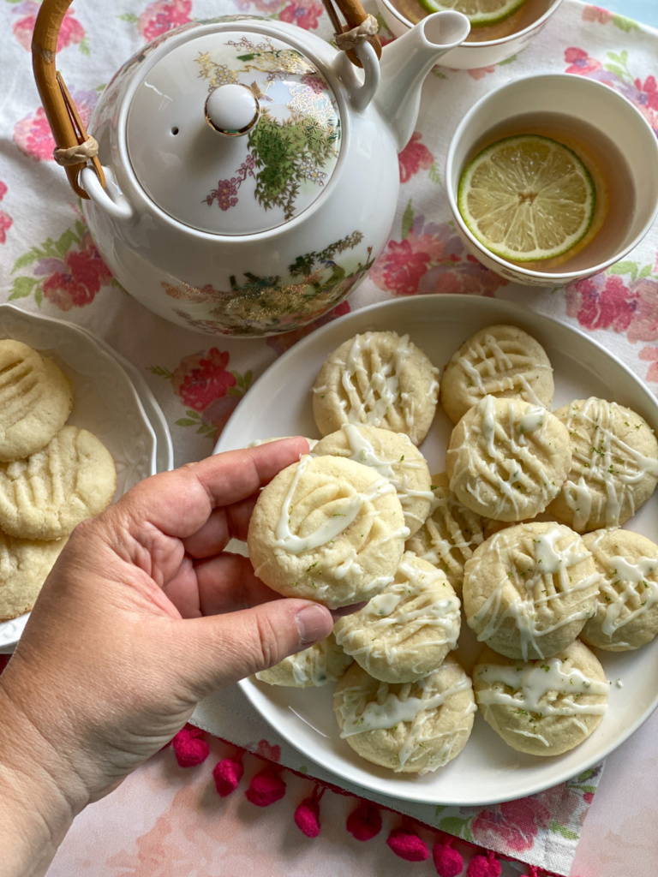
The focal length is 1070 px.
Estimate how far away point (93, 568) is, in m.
0.381
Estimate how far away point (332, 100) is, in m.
0.384
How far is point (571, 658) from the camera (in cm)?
46.0
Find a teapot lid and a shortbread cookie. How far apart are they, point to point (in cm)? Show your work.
Teapot lid: pixel (233, 134), depth ≈ 36.3 cm
Shortbread cookie: pixel (326, 531), depth ≈ 38.5 cm
Offset in the image plane ≈ 14.0 cm
Depth offset = 38.5 - 36.3 = 2.2 cm
Distance = sqrt(offset in the image plane^2 + depth offset^2) = sqrt(14.0^2 + 2.2^2) = 14.2 cm
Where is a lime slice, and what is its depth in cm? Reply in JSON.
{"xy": [527, 197], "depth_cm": 47.1}
